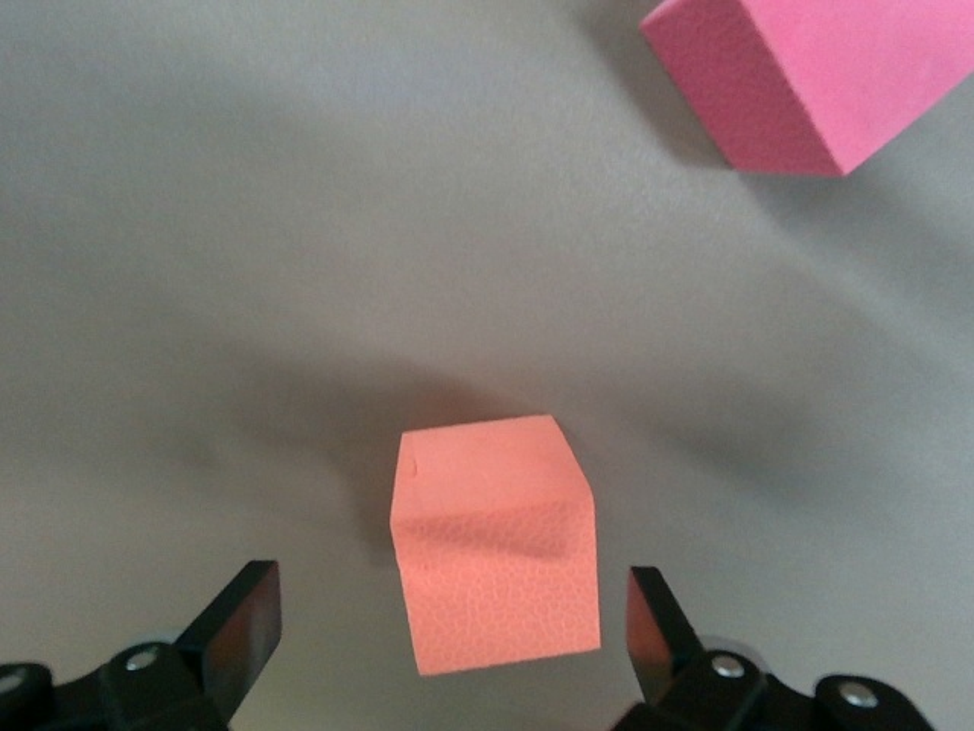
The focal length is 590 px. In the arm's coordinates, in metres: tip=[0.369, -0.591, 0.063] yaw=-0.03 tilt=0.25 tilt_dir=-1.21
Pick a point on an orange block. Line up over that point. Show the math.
Orange block: at (492, 521)
Spot straight below the gripper: (453, 581)
Offset right in the picture ≈ 0.011 m
Offset up in the picture ≈ 0.019 m
Picture right, in the arm's axes = (cos(yaw), sin(yaw)) = (cos(-0.03), sin(-0.03)) = (1.000, -0.030)
Picture up, in the arm's axes = (-sin(yaw), cos(yaw)) = (0.030, 1.000)
Move = offset right × picture right + offset up × picture up = 0.011 × (1.000, -0.030) + 0.019 × (0.030, 1.000) = (0.012, 0.019) m
Target = tip + move = (0.369, -0.591) + (0.012, 0.019) = (0.381, -0.572) m
Distance to move = √(0.012² + 0.019²) = 0.022 m
Lined up to begin with (within 0.02 m)? 0.022 ≥ 0.02, so no
